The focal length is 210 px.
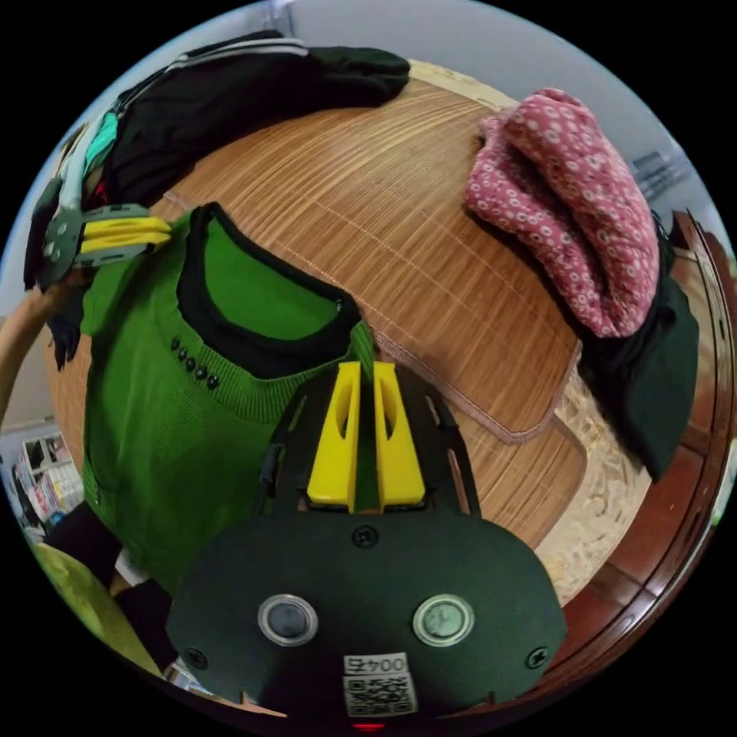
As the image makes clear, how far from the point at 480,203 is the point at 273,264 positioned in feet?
0.84

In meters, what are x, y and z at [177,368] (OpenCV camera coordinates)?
(-0.250, -0.008, 0.220)

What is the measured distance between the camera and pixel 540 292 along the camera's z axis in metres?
0.24

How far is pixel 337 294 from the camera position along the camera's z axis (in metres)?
0.21

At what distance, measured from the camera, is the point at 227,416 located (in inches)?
9.13

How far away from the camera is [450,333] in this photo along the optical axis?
0.23 m

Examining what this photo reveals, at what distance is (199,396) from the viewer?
0.23 metres

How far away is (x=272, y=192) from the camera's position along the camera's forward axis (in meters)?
0.21

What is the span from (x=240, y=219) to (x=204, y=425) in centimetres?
27.8

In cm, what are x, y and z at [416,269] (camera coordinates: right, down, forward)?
(5.9, -12.0, 22.7)

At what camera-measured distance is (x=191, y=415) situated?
8.93 inches

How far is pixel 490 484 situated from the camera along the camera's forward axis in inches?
9.70

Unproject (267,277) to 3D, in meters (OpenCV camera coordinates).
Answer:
(-0.112, -0.110, 0.217)

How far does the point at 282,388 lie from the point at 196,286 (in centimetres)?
18.3

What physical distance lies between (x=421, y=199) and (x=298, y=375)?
27.2 centimetres

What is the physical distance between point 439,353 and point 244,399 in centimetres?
22.8

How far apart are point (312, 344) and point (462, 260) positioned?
0.680 ft

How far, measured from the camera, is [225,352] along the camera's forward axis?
21.8cm
